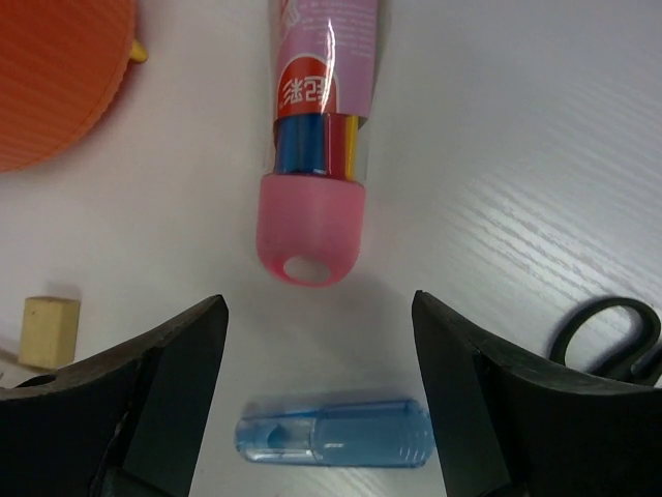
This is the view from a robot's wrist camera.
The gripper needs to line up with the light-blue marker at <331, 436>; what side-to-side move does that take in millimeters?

4 mm right.

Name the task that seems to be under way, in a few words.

Picking up a small tabletop item

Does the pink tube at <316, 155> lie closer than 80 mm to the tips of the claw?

Yes.

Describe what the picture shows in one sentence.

A black two-fingered gripper hovers over a pale surface holding a translucent blue cylinder, a pink-capped tube, a small yellowish block, a round orange object and a black looped handle.

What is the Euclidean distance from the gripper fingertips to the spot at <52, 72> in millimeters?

Roughly 148 mm.

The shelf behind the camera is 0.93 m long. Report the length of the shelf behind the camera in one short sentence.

The shelf behind the camera is 0.93 m long.

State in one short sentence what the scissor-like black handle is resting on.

The black handle is resting on a white tabletop.

